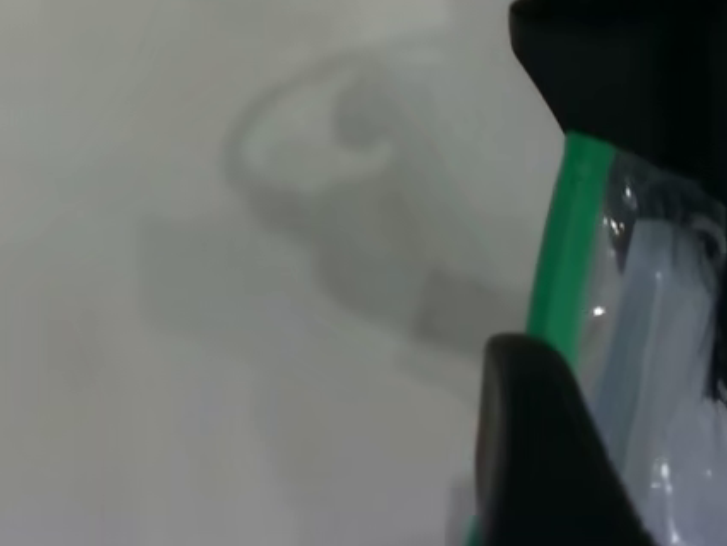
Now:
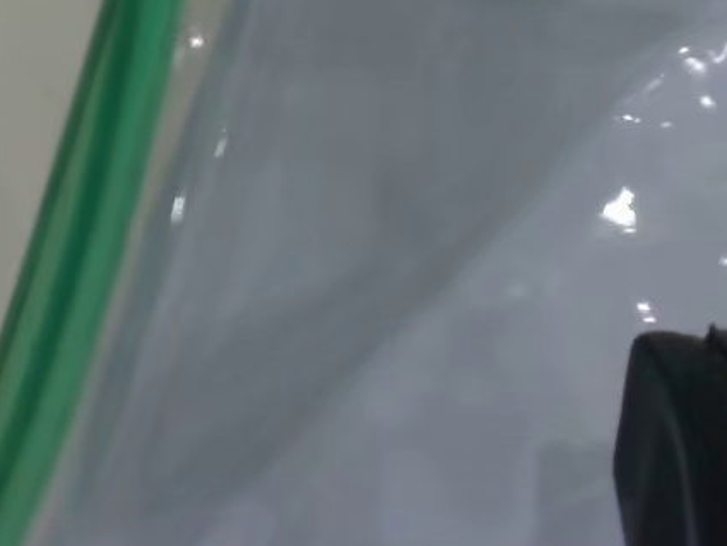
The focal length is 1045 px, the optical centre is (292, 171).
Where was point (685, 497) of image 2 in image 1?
on the gripper
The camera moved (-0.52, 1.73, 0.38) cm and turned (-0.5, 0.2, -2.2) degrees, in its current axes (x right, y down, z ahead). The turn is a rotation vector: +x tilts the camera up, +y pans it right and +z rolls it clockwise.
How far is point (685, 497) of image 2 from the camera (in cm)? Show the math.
Same point in image 1: it moves with the camera, so can't triangulate
Depth by eye: about 10.3 cm
